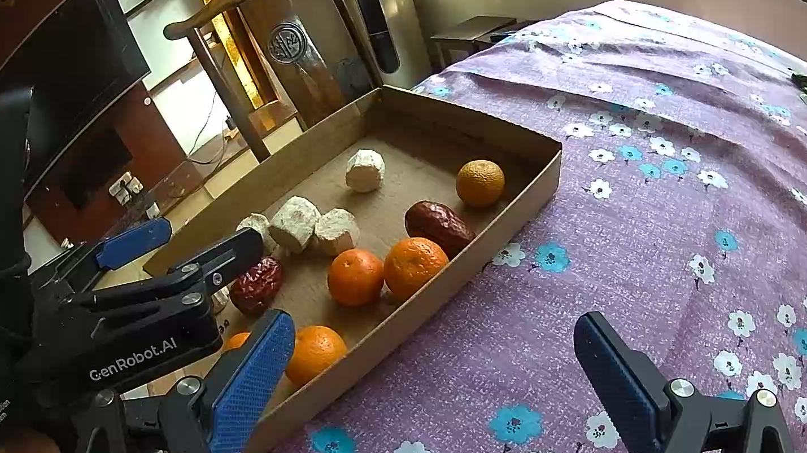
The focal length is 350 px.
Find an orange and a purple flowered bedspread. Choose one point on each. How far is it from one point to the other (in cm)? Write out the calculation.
Orange: pixel (415, 260), depth ≈ 17.9 cm
Purple flowered bedspread: pixel (719, 217), depth ≈ 18.5 cm
Gap in the image plane ≈ 21.4 cm
Depth gap = 18.5 - 17.9 = 0.6 cm
Straight-line distance = √(gap in the image plane² + depth gap²) = √(21.4² + 0.6²) = 21.4 cm
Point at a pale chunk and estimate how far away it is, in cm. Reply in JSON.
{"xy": [292, 224], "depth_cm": 21.8}
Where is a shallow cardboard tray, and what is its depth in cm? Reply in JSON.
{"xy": [424, 138], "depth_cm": 30.7}
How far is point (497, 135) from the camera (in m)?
0.25
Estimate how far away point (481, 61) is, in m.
0.42
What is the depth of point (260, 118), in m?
1.66
